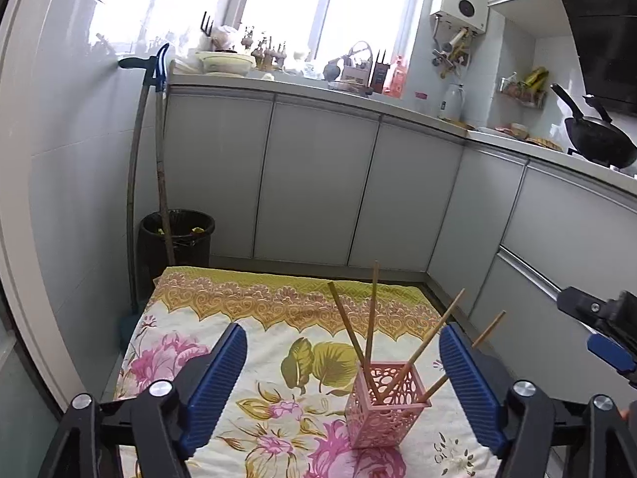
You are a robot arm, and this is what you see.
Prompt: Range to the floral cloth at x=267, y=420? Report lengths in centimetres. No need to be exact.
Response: 34 centimetres

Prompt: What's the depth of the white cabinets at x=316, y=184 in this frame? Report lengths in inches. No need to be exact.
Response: 45 inches

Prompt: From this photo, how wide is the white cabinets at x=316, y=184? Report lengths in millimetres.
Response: 396 millimetres

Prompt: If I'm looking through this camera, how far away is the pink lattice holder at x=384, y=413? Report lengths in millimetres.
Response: 302 millimetres

